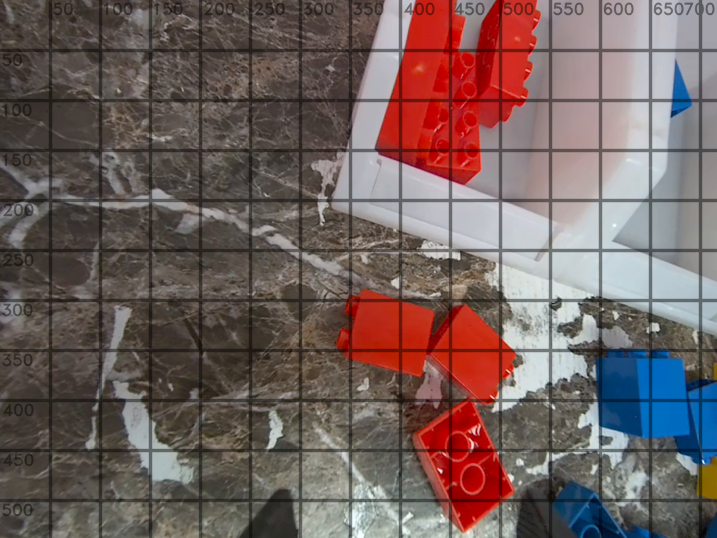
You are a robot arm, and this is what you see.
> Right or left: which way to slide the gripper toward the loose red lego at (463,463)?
right
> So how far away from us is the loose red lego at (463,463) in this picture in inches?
7.7 in
